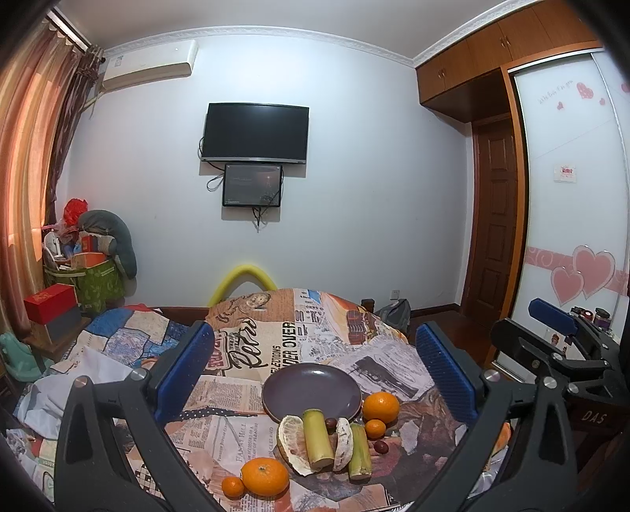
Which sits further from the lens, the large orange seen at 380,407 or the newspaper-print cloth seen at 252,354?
newspaper-print cloth

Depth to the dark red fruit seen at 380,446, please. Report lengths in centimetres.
28.1

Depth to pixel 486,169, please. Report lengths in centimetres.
183.3

